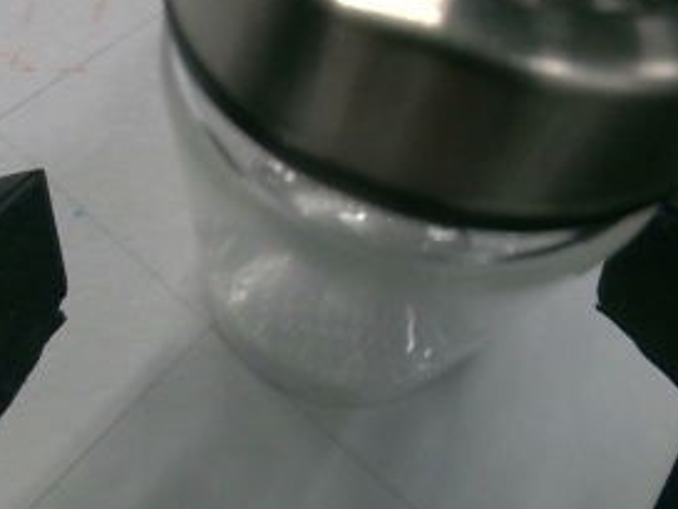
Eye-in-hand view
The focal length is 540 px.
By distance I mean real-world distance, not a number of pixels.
[request] How far does point <40, 232> sit from point <194, 348>?
[reply] 0.063 m
[request] Point <552, 271> — depth?
[reply] 0.152 m
[request] Which is at less depth: point <40, 232> or point <540, 306>?
[reply] point <40, 232>
[request] What's the depth of point <194, 348> in this frame?
[reply] 0.133 m
[request] Quick one: point <433, 316> nearer the lens than point <21, 281>? True or false?
[reply] false
[request] What is the direct line distance between point <433, 316> and point <21, 281>?
[reply] 0.093 m
[request] I'd like to know the distance between point <540, 306> and point <552, 271>.
[reply] 0.010 m
[request] Point <38, 378> is how far from the camera?
[reply] 0.124 m
